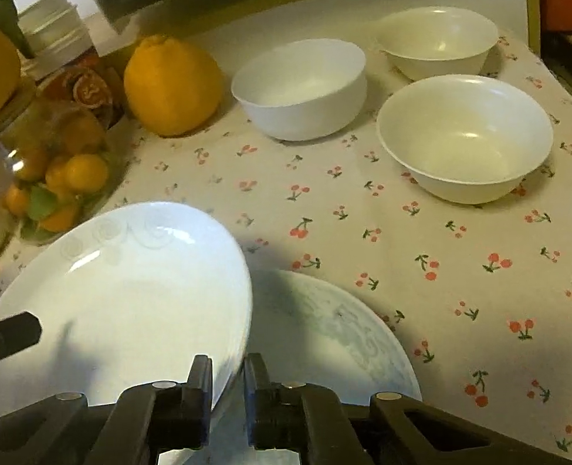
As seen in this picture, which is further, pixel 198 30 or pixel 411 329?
pixel 198 30

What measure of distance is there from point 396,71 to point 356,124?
9.2 centimetres

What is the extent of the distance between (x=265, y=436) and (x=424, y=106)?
26.7 cm

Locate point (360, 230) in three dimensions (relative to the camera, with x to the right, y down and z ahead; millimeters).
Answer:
(47, -2, 277)

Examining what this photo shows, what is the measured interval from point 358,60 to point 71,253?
0.262m

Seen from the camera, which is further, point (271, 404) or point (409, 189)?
point (409, 189)

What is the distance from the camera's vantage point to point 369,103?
0.368m

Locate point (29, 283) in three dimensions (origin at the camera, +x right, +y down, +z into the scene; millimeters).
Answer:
(-135, 26, 204)

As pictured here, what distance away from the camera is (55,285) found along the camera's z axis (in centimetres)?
21.0

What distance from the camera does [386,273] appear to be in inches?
9.86

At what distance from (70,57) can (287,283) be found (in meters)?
0.324

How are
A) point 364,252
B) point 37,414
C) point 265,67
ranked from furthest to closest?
1. point 265,67
2. point 364,252
3. point 37,414

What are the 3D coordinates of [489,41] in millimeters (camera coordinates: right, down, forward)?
(181, -166, 327)

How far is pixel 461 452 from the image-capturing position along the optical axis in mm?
64

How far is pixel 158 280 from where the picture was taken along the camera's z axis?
0.665ft

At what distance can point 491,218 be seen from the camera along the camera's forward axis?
25.5cm

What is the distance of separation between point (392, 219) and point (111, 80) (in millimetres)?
335

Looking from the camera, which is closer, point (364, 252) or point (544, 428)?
point (544, 428)

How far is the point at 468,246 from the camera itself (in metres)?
0.247

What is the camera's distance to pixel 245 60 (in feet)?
1.504

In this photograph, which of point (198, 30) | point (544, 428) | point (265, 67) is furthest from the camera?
point (198, 30)

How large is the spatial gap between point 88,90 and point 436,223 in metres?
0.355

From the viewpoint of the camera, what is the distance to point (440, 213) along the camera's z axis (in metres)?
0.269
